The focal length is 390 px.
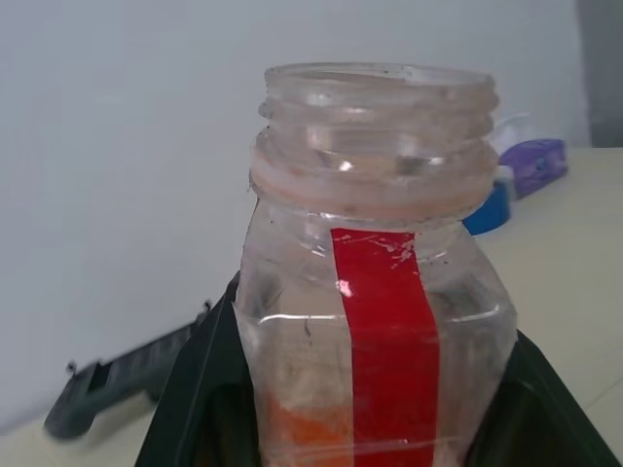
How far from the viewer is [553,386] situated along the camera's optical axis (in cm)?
6.3

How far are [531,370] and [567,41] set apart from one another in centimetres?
92.8

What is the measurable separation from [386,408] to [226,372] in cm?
2.5

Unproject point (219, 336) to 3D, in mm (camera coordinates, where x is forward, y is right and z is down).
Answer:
(65, -16, 17)

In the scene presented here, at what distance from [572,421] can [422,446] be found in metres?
0.023

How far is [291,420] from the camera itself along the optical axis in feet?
0.199

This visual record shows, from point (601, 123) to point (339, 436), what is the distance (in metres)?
0.979

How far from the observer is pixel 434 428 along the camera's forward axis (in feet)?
0.200

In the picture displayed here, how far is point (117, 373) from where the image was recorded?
42.0 cm

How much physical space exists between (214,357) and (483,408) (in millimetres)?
45

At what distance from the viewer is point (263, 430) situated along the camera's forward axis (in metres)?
0.062

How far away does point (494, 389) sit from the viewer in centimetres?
6.3

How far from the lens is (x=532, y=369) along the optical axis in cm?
6.5

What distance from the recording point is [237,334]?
0.065 m

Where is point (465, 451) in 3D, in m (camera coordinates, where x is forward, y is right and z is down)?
(0.064, 0.025, 0.036)

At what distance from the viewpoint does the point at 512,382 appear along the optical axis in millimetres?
62

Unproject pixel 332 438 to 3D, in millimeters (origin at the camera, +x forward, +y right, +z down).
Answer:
(60, 3, 32)
